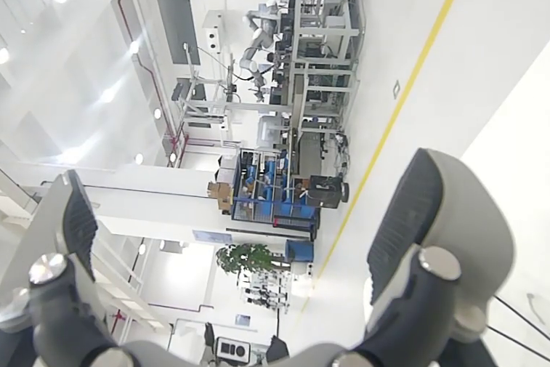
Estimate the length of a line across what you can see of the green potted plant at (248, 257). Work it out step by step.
Physical size ≈ 111.0 cm
Edges: (216, 261), (274, 255)
Size in pixels = √((274 − 216)² + (261 − 255)²) = 58 px
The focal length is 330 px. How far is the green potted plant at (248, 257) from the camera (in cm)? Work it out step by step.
Distance = focal length × physical size ÷ size in pixels = 330 × 111.0 ÷ 58 = 631.6 cm
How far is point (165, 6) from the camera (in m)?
8.282
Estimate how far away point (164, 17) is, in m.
8.385
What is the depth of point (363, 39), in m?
3.920
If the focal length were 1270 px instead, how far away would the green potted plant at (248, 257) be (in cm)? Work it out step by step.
Distance = focal length × physical size ÷ size in pixels = 1270 × 111.0 ÷ 58 = 2430.5 cm
